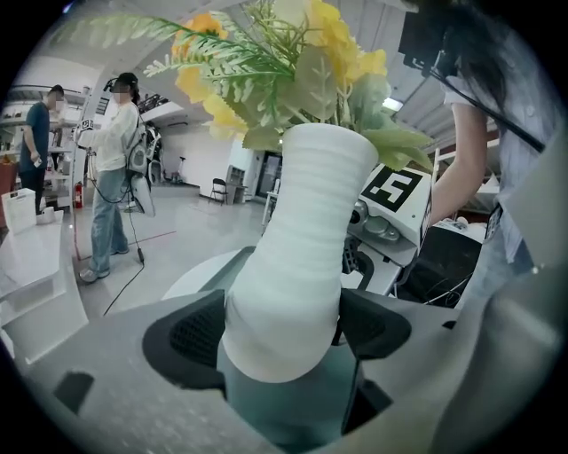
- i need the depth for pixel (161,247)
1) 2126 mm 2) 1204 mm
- 2) 1204 mm
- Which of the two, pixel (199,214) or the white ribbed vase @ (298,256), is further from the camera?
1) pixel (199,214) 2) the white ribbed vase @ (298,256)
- 1) pixel (199,214)
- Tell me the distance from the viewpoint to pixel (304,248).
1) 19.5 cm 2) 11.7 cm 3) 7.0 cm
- 3) 7.0 cm
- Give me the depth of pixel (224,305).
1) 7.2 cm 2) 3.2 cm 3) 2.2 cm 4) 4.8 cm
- 1) 7.2 cm
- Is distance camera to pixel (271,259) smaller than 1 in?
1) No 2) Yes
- 1) No
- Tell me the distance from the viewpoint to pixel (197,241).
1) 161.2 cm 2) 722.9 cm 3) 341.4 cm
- 1) 161.2 cm
